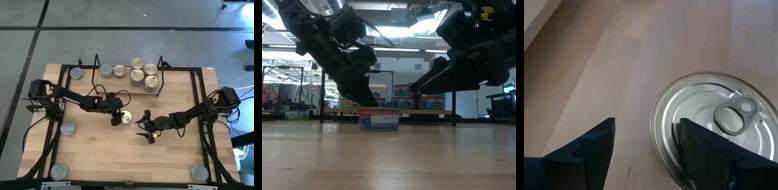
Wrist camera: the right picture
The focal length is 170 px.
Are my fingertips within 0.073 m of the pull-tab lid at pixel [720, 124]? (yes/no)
Yes.
